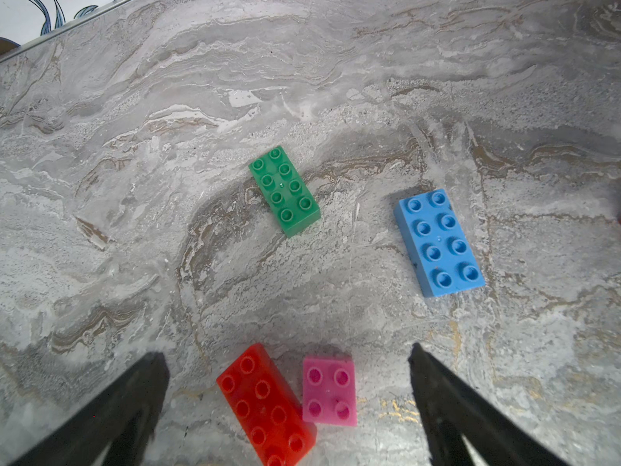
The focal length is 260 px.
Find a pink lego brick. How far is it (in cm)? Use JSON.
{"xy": [328, 403], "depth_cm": 15.6}
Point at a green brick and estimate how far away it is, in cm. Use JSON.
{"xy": [287, 195], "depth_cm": 20.3}
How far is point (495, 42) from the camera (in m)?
0.231
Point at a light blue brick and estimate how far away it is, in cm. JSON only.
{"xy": [445, 264], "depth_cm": 16.8}
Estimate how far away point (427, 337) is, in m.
0.174
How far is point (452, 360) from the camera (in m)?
0.167
